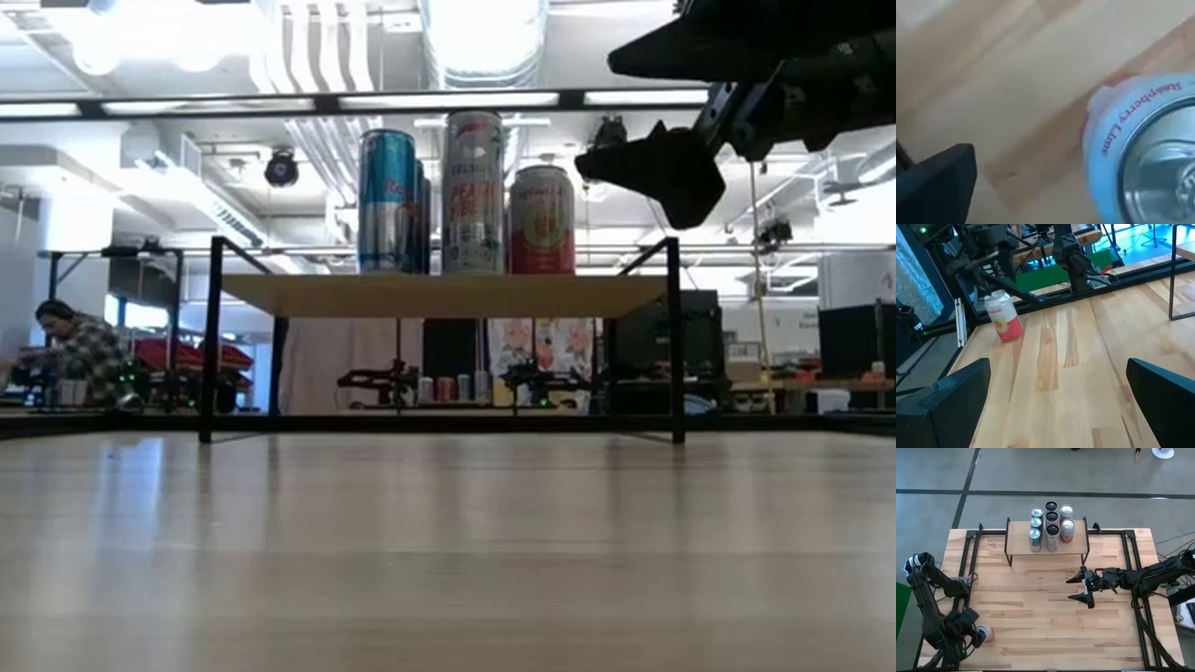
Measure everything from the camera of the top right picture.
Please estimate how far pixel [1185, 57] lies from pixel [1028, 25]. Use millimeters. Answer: 97 mm
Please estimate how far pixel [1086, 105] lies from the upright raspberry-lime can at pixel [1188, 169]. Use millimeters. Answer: 124 mm
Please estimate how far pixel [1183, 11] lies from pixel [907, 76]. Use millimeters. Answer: 170 mm
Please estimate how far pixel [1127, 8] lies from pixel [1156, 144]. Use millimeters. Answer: 133 mm
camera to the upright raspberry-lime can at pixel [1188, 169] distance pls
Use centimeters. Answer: 12.1 cm
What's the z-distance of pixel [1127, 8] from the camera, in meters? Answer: 0.233 m
